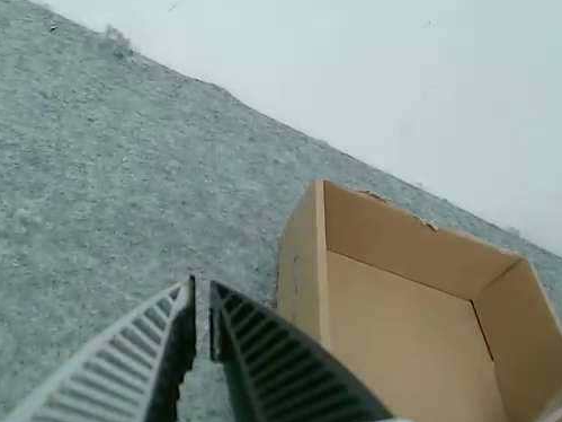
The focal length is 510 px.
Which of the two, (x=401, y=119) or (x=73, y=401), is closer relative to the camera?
(x=73, y=401)

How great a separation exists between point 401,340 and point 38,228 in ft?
0.848

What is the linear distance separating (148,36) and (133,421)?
483mm

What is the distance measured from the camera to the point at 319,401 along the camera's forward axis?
0.295 feet

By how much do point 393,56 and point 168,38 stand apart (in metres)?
0.221

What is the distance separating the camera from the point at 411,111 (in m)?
0.522

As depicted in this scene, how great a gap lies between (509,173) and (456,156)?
0.056 meters

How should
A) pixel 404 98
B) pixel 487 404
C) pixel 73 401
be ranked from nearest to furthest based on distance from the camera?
pixel 73 401 < pixel 487 404 < pixel 404 98

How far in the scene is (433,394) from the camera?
1.160 ft

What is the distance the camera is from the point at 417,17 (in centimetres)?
46.5

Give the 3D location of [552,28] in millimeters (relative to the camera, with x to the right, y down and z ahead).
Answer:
(231, -155, 451)

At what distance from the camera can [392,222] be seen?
14.92 inches

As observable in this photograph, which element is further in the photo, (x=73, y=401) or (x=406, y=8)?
(x=406, y=8)

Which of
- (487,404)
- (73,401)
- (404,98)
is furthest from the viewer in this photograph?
(404,98)

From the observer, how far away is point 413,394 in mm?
345

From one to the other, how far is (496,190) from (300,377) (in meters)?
0.518

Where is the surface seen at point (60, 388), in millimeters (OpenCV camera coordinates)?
(-39, 31, 88)

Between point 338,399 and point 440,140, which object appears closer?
point 338,399

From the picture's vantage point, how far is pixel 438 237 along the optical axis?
0.389 m

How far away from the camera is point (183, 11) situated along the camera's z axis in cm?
48.5

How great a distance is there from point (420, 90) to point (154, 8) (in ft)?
0.885

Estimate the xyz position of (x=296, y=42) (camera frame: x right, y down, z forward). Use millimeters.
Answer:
(15, -163, 494)

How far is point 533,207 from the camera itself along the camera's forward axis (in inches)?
22.33
